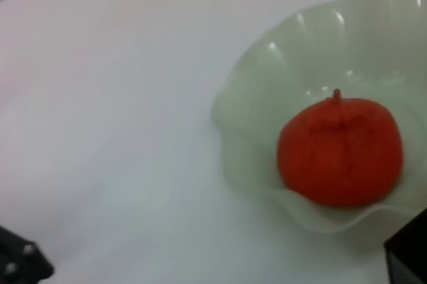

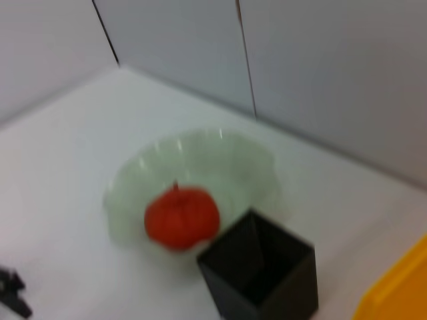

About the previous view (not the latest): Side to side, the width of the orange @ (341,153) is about 88 mm.
